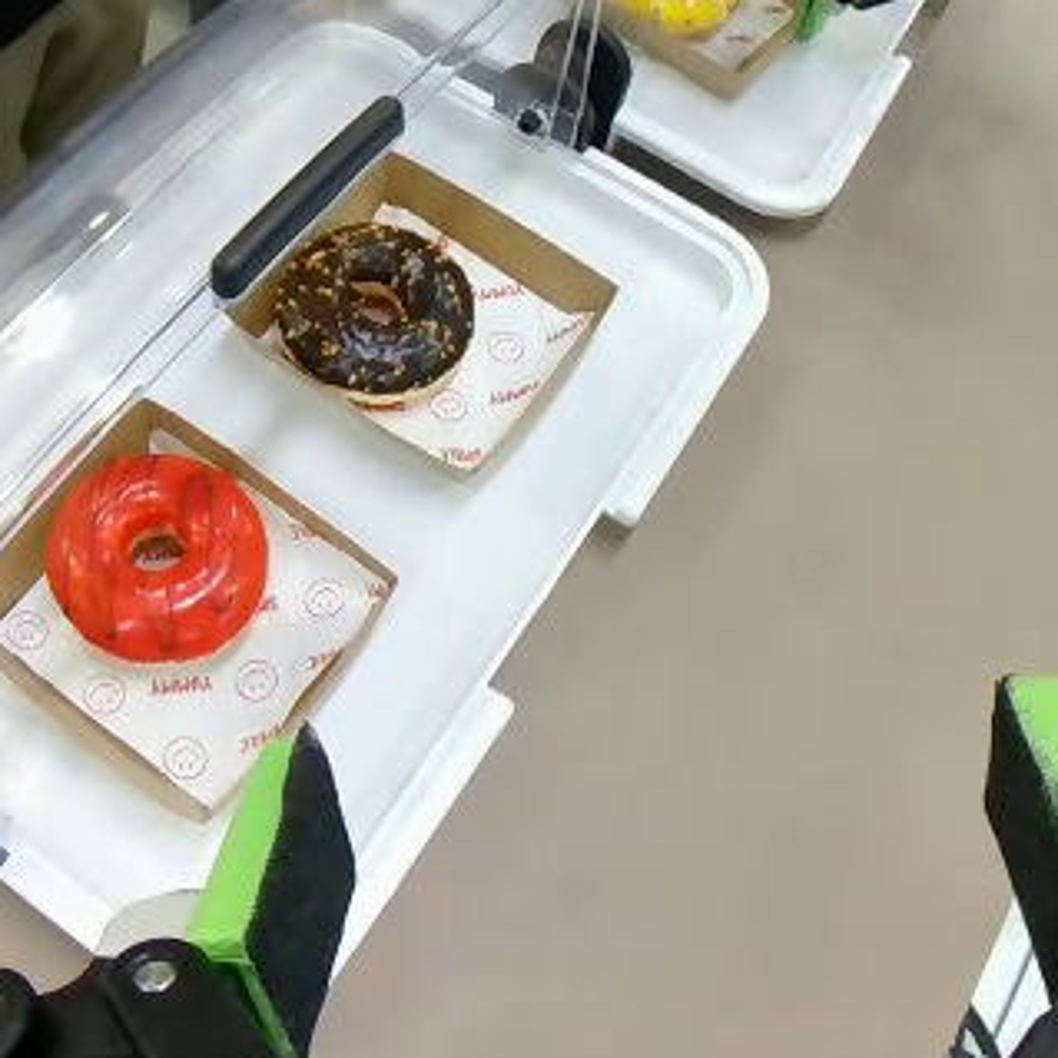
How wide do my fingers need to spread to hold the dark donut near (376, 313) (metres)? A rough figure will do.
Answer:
0.09
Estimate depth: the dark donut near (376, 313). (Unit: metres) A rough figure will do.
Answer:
0.55
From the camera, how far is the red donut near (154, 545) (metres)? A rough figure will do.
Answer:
0.48
